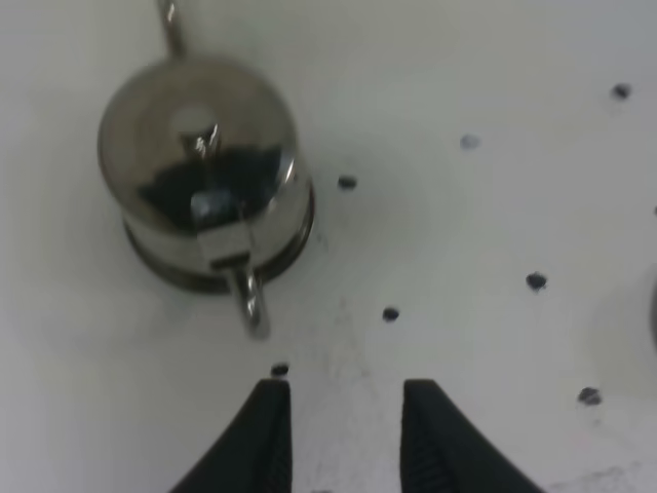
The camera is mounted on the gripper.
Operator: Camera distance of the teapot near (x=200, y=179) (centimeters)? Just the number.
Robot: 23.0
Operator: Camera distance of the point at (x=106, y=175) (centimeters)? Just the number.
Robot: 24.0
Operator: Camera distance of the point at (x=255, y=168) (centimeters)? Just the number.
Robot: 23.5
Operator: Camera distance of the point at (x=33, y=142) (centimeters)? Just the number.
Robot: 33.6
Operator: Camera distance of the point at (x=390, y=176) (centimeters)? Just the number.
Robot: 33.8
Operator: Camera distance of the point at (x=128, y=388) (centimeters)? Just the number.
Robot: 30.4
